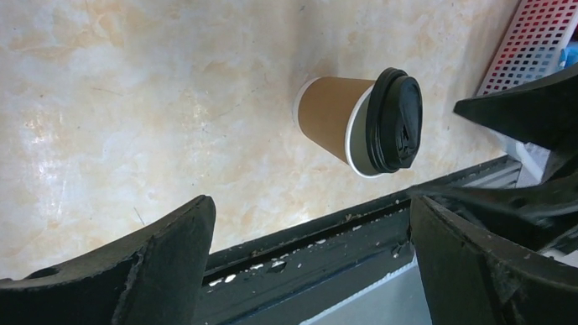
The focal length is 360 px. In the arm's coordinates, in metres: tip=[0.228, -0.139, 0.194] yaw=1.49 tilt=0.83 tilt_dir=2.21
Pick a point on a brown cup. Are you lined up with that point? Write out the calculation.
Brown cup: pixel (330, 105)
Where the gripper would land if it went straight down: (163, 116)
Offset right in the picture ≈ 0.121 m
Offset up in the picture ≈ 0.002 m
Picture right, in the arm's axes = (cos(yaw), sin(yaw)) = (cos(1.49), sin(1.49)) = (0.081, 0.997)
Picture up, in the arm's axes = (-sin(yaw), cos(yaw)) = (-0.997, 0.081)
Move = offset right × picture right + offset up × picture up = 0.121 × (0.081, 0.997) + 0.002 × (-0.997, 0.081) = (0.008, 0.121) m
Goal = tip + move = (0.228, -0.139) + (0.008, 0.121) = (0.236, -0.018) m
Length of the move = √(0.008² + 0.121²) = 0.121 m
Lined up (within 0.02 m)? 0.121 ≥ 0.02, so no
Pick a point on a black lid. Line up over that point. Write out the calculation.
Black lid: pixel (393, 126)
Where the gripper would land if it went straight down: (163, 116)
Offset right in the picture ≈ 0.135 m
Offset up in the picture ≈ -0.007 m
Picture right, in the arm's axes = (cos(yaw), sin(yaw)) = (cos(1.49), sin(1.49)) = (0.081, 0.997)
Picture up, in the arm's axes = (-sin(yaw), cos(yaw)) = (-0.997, 0.081)
Move = offset right × picture right + offset up × picture up = 0.135 × (0.081, 0.997) + (-0.007) × (-0.997, 0.081) = (0.018, 0.134) m
Goal = tip + move = (0.228, -0.139) + (0.018, 0.134) = (0.246, -0.005) m
Length of the move = √(0.018² + 0.134²) = 0.135 m
Lined up before moving (within 0.02 m)? 0.135 ≥ 0.02, so no
